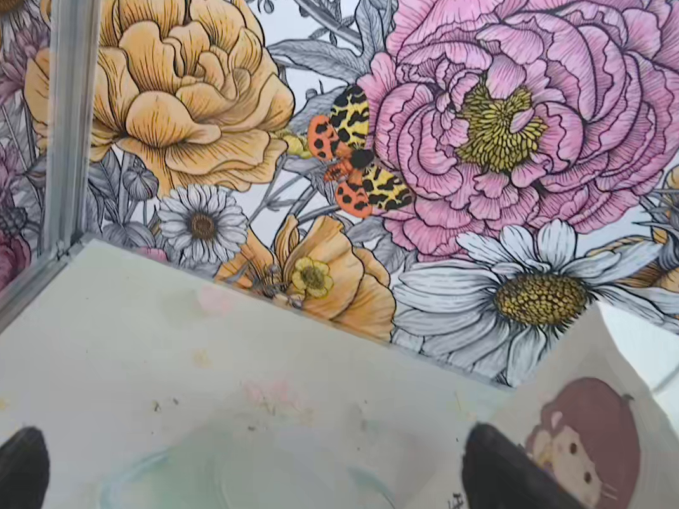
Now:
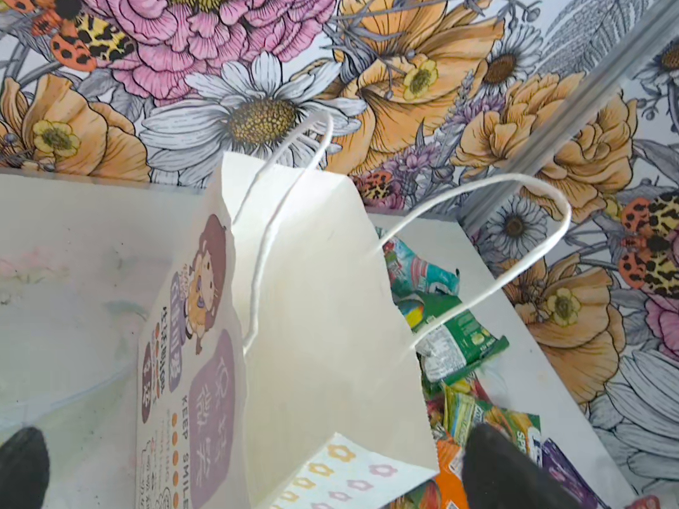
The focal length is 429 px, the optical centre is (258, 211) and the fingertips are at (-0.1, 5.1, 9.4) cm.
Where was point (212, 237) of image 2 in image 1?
[583, 409]
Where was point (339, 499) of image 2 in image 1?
out of view
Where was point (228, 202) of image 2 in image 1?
[638, 364]
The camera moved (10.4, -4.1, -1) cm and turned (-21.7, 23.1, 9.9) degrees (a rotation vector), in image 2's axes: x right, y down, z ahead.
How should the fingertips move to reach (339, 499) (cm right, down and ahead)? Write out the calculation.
Same point in image 1: out of view, so can't triangulate
Estimated depth ≈ 24.0 cm
Right of the camera ≈ 4.6 cm
Down from the camera ≈ 15.1 cm
From the fingertips = (right, down, depth) - fingertips = (4.6, 15.1, 24.0) - (-0.1, 5.1, 9.4) = (4.7, 10.0, 14.6) cm
Would the fingertips close on that exact spot? no
